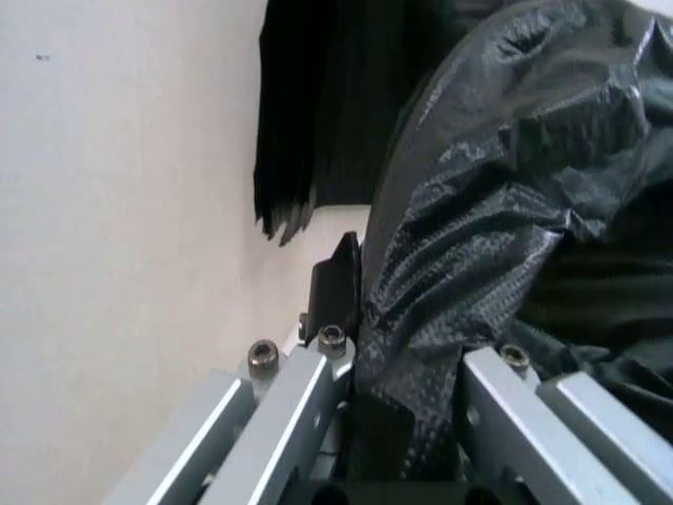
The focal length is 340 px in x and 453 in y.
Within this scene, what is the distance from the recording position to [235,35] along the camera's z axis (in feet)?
0.979

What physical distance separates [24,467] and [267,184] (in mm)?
316

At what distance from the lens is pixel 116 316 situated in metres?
0.324

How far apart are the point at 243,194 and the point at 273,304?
4.24 inches

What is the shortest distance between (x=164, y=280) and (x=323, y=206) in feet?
0.577

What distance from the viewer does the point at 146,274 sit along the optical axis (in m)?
0.325

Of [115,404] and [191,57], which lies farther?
[115,404]

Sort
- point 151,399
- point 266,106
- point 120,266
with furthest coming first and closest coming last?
point 151,399 > point 120,266 > point 266,106

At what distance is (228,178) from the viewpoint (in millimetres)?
335

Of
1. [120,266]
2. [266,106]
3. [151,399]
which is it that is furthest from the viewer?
[151,399]

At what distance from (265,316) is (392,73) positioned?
0.249m

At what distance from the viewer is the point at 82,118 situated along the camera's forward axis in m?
0.266

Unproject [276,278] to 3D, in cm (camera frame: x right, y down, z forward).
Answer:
(-6.8, 2.1, 39.4)

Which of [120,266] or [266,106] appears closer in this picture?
[266,106]

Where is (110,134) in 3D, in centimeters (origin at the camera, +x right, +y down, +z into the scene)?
(-18.5, -7.4, 27.8)

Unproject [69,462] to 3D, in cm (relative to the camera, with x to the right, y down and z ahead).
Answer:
(-27.1, 15.9, 34.3)

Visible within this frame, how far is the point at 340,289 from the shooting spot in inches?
4.67

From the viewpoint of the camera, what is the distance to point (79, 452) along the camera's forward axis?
34.5cm

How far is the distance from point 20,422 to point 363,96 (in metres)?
0.405

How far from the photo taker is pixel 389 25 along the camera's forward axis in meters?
0.347

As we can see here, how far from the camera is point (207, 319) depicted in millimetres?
369

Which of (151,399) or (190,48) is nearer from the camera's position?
(190,48)

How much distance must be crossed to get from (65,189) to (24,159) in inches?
1.14
